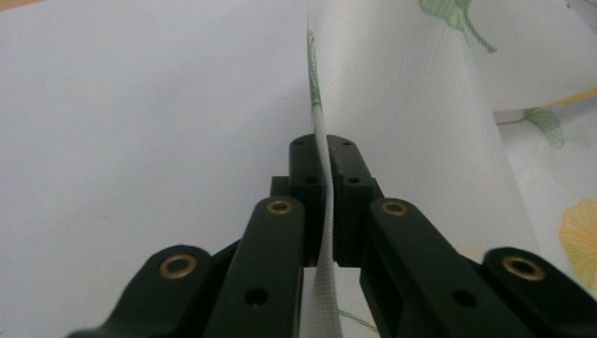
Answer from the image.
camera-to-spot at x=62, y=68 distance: 17cm
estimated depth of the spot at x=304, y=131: 18cm
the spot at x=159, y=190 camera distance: 15cm
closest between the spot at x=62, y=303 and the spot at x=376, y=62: the spot at x=62, y=303
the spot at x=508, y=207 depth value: 17cm
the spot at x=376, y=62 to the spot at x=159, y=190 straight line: 13cm
